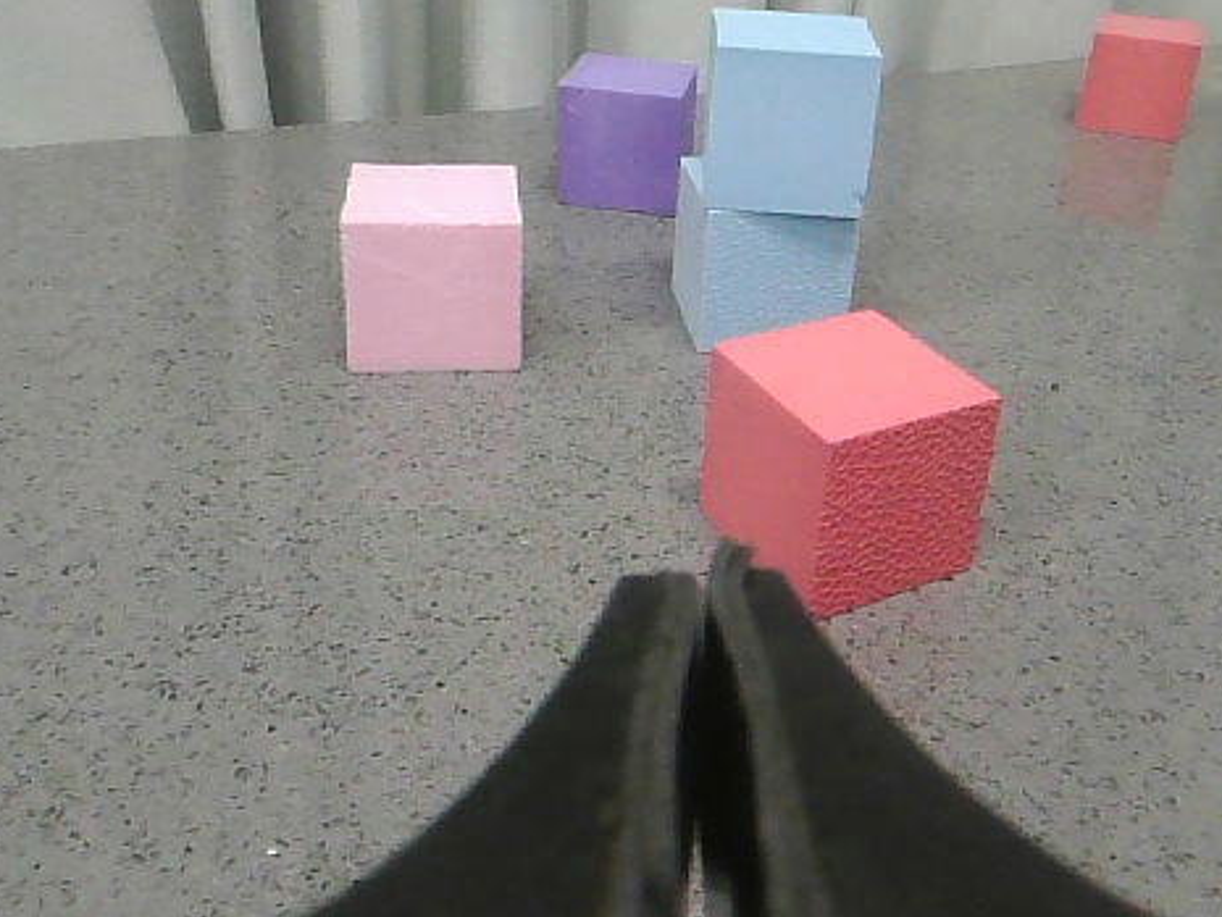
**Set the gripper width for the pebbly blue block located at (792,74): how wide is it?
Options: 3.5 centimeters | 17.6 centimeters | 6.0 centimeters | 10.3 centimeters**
6.0 centimeters

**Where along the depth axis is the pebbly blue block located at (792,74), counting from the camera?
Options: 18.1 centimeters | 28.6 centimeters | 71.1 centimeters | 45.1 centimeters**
45.1 centimeters

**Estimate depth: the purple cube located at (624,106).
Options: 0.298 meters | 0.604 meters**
0.604 meters

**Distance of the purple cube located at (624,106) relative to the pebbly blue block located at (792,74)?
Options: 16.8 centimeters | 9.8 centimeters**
16.8 centimeters

